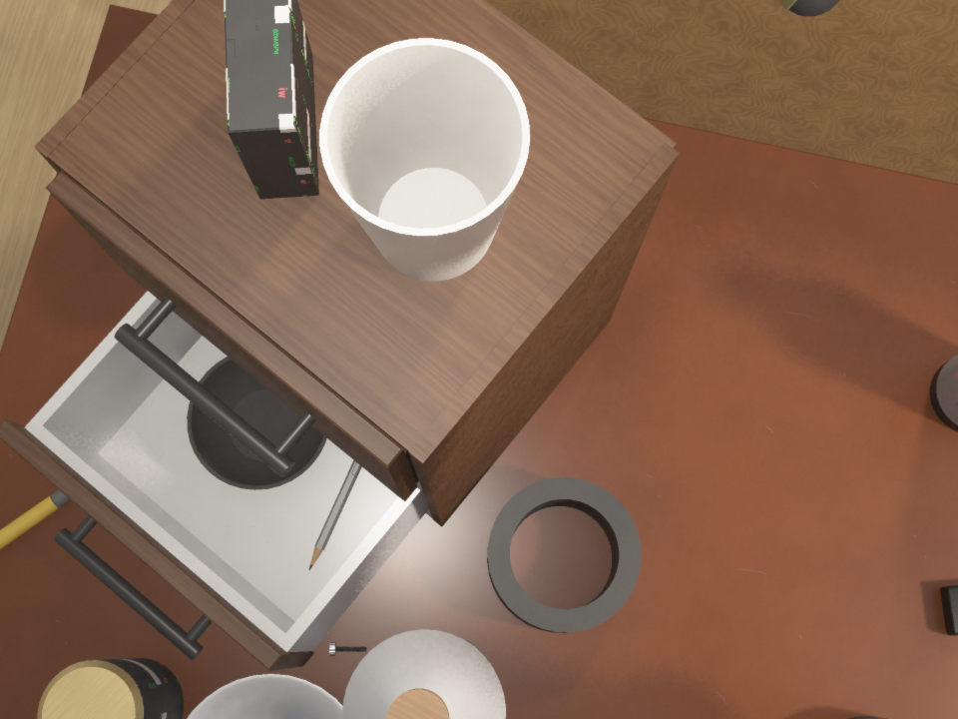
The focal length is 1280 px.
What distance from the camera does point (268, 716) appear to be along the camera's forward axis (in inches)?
35.74

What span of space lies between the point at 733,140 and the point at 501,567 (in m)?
0.385

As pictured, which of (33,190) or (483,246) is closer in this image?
(483,246)

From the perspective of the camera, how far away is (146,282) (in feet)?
2.386

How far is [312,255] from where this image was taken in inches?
24.79

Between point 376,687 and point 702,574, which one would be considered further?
point 702,574

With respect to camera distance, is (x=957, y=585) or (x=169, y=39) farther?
(x=957, y=585)

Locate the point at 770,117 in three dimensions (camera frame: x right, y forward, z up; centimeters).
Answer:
(33.5, 147.0, 27.7)

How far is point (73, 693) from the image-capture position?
79.8cm

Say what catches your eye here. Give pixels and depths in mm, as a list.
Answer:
- box (271, 96): 555 mm
- cup (426, 152): 620 mm

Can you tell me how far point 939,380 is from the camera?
37.22 inches

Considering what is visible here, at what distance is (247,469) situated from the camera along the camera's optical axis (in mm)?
928

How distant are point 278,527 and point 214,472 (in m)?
0.065

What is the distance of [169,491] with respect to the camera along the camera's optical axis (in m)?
0.935

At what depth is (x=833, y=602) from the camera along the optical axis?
931 millimetres

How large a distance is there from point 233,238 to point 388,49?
14.7 centimetres

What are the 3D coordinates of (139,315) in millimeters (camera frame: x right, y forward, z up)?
(-222, 837, 29)

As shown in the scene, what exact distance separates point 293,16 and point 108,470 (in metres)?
0.420
